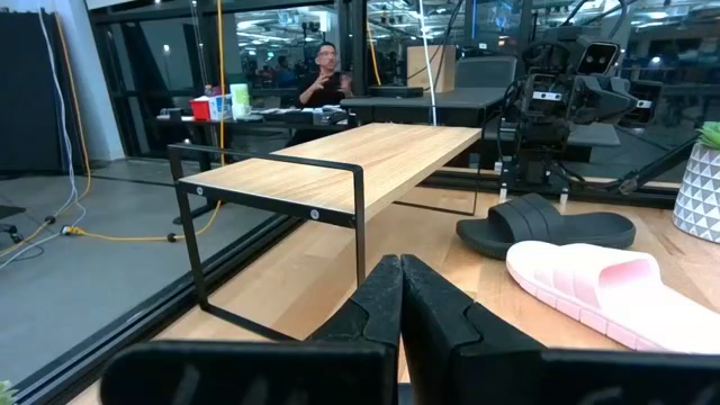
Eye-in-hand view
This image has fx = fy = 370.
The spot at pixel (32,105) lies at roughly 3.240 meters from the camera.
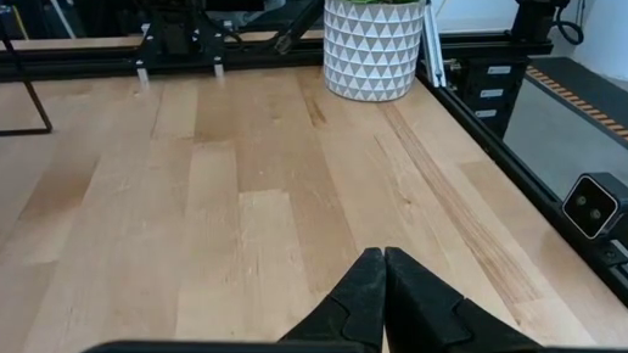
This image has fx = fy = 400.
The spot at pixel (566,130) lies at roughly 1.898 meters from the camera.
